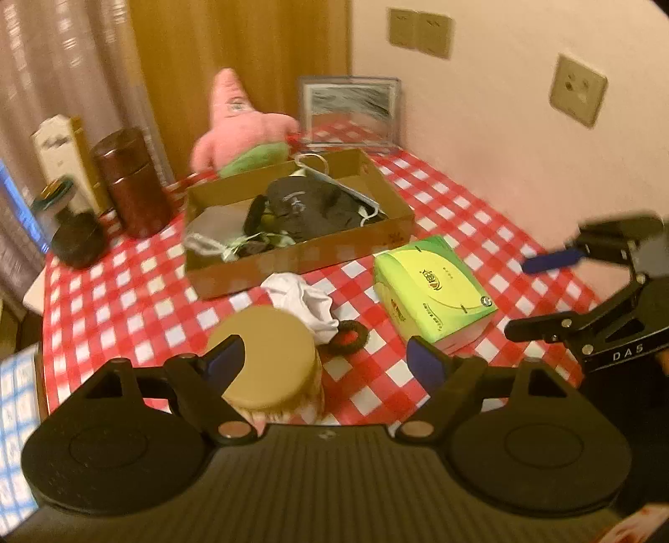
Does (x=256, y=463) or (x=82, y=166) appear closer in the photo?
(x=256, y=463)

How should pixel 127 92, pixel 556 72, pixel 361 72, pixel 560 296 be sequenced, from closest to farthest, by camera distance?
pixel 556 72 < pixel 560 296 < pixel 361 72 < pixel 127 92

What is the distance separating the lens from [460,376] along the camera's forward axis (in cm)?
8.2

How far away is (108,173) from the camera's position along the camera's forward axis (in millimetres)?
420

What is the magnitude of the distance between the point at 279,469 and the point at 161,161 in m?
0.709

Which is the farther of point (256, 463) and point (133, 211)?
point (133, 211)

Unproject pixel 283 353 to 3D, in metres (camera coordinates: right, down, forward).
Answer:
(-0.034, 0.071, 0.240)

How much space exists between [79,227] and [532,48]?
83.8 centimetres

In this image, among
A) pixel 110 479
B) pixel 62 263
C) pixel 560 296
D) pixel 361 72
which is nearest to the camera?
pixel 110 479

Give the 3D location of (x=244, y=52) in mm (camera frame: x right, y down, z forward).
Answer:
(-173, -453, 540)

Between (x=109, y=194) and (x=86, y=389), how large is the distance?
0.525 meters

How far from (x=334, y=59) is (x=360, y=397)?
29.53 inches

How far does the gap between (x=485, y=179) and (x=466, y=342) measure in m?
0.353

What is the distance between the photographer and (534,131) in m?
0.394

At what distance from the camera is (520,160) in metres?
0.449

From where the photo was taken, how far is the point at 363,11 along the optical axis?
55.7cm

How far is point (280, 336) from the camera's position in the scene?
250 mm

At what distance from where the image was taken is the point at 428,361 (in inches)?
4.39

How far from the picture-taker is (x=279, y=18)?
20.47 inches

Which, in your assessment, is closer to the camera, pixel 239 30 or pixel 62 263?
pixel 62 263

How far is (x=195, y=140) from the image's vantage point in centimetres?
61.7

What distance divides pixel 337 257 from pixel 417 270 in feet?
0.460

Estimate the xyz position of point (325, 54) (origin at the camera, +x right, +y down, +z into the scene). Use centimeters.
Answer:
(-0.1, -51.5, 64.3)
